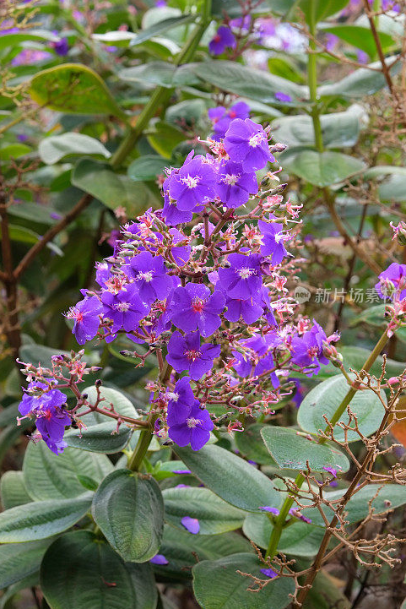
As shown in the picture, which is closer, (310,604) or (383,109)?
(310,604)

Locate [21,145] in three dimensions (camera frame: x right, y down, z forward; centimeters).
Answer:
(-38, -33, 145)

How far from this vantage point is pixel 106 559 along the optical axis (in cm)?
78

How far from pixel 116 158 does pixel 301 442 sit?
774mm

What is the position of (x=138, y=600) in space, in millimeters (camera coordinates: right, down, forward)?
(-70, 319, 753)

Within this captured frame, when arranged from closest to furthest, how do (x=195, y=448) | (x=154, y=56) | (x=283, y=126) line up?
1. (x=195, y=448)
2. (x=283, y=126)
3. (x=154, y=56)

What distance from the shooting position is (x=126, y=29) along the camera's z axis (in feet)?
5.14

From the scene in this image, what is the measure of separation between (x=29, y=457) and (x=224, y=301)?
1.42 ft

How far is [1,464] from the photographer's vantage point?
1.26 meters

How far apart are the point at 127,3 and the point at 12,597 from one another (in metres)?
1.61

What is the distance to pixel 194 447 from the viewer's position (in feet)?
2.12

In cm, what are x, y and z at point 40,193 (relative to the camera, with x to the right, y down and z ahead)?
(-40, -27, 168)

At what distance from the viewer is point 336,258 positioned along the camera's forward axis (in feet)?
4.76

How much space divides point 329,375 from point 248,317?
12.9 inches

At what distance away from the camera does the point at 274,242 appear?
1.97 ft

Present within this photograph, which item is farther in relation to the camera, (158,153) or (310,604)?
(158,153)

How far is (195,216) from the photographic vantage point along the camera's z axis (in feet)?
3.36

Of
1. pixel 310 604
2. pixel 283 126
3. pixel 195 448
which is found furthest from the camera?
pixel 283 126

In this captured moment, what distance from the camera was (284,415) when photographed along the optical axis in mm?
1271

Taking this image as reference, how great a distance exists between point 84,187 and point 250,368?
56 cm

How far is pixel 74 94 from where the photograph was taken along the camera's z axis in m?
1.22

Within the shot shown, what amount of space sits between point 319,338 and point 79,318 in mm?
233

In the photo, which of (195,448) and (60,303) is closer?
(195,448)
